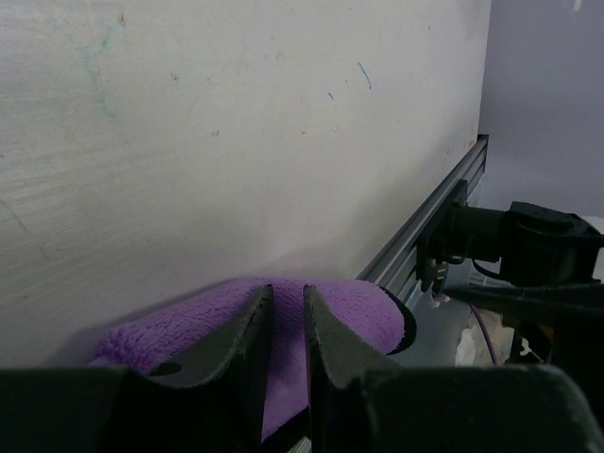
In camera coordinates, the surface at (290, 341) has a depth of 14.7 cm.
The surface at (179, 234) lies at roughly 12.6 cm from the camera.
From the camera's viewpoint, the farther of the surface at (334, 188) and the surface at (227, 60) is the surface at (334, 188).
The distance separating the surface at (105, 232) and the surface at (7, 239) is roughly 2.3 cm.
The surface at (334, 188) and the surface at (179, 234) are 11.0 cm apart.
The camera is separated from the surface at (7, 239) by 8.4 cm.
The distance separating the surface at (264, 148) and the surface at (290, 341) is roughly 8.0 cm.
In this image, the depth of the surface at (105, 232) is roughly 10.4 cm.
